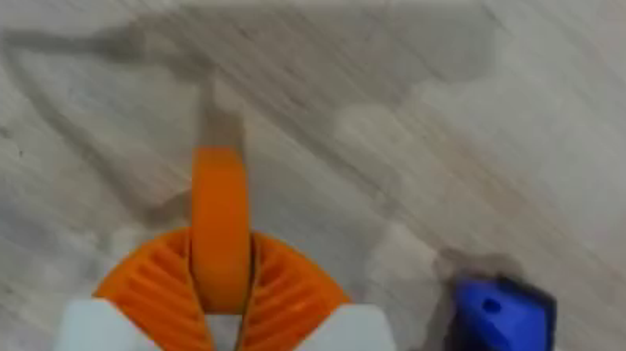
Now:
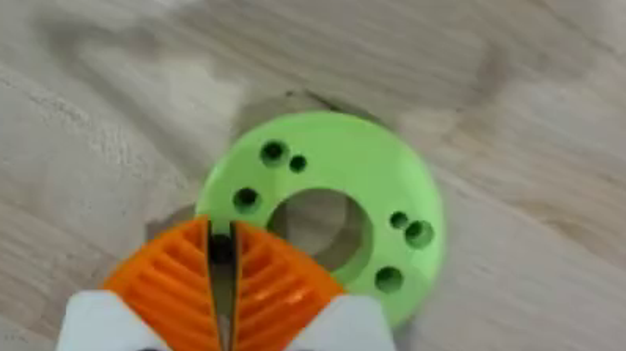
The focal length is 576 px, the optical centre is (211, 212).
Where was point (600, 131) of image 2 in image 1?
out of view
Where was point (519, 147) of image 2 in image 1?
out of view
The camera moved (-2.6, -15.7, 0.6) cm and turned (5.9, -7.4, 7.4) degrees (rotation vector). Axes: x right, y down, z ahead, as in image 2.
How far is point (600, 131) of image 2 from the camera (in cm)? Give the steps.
Match in image 1: out of view, so can't triangulate
Depth ≈ 21.1 cm
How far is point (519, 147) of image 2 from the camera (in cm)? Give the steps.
Match in image 1: out of view, so can't triangulate
Depth ≈ 21.3 cm
